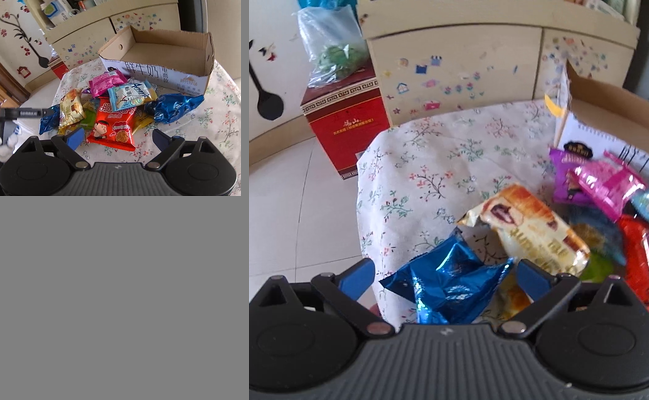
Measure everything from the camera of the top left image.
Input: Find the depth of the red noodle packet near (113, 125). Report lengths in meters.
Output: 0.208 m.
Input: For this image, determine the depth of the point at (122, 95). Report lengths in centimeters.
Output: 23.0 cm.
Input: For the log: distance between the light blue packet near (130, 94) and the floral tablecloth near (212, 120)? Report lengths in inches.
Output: 7.0 in.
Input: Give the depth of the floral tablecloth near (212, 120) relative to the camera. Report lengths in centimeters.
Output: 18.9 cm.
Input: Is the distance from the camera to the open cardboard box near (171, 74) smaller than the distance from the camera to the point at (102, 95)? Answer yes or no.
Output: Yes.
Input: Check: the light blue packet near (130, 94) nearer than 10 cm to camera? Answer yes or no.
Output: No.
